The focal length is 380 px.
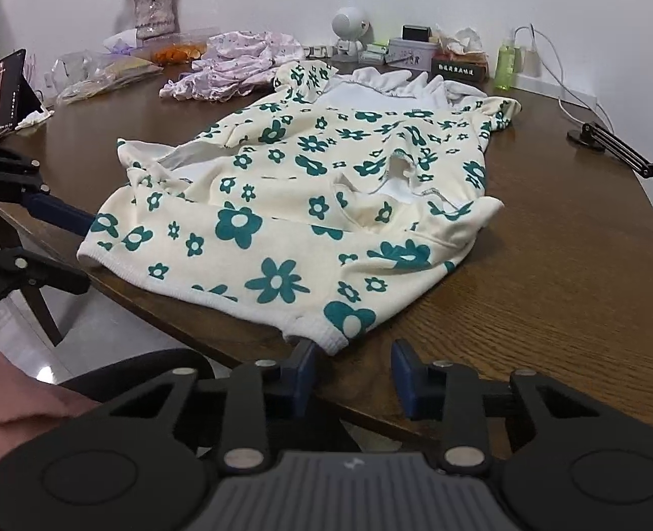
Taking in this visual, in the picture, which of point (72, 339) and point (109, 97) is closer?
point (109, 97)

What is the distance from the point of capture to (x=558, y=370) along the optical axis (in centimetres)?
15.6

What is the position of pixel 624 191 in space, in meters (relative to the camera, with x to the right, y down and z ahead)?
(0.310, -0.077, 0.302)

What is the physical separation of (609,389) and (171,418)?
18.8 centimetres

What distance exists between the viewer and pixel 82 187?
0.328 meters

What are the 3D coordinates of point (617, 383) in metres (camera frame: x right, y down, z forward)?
(0.146, 0.062, 0.143)

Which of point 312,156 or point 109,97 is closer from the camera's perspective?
point 312,156

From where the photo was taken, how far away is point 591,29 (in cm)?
50.1

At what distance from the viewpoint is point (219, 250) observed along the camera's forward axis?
219 millimetres

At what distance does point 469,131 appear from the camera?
0.343 meters

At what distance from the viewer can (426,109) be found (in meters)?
0.425

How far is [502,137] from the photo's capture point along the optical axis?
0.395 m

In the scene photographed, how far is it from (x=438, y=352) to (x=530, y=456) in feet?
0.404

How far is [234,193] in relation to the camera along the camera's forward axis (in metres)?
0.258

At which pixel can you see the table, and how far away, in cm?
(559, 268), 21.4 cm

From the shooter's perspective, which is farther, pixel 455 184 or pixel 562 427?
pixel 455 184

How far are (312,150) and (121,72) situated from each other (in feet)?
2.404

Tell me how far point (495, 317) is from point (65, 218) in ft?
0.902
